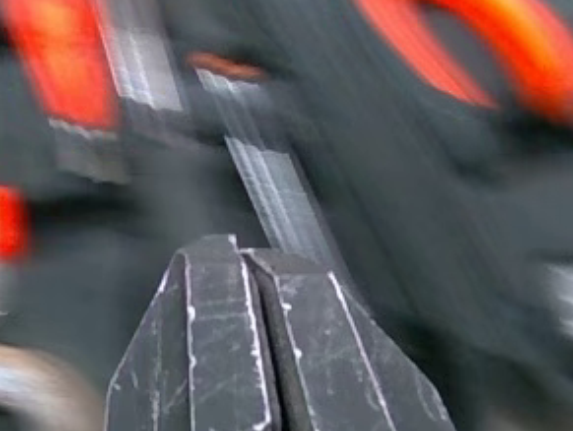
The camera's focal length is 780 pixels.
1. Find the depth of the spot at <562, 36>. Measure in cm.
22.2
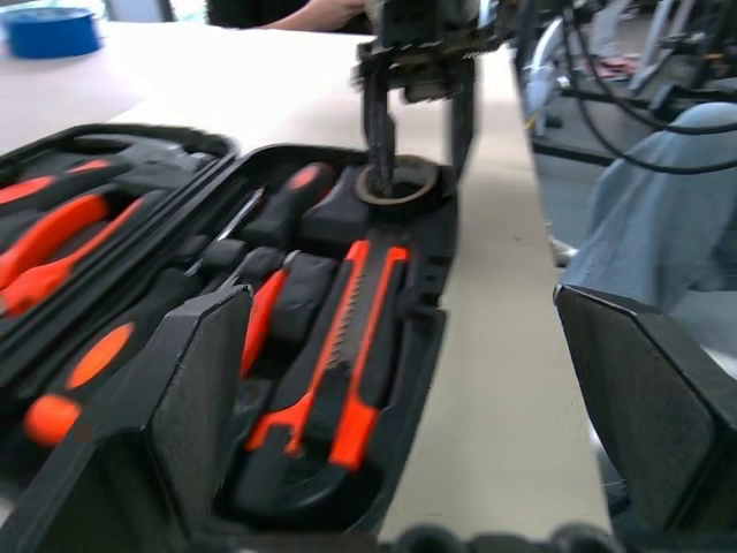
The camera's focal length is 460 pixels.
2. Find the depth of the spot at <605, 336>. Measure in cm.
8.4
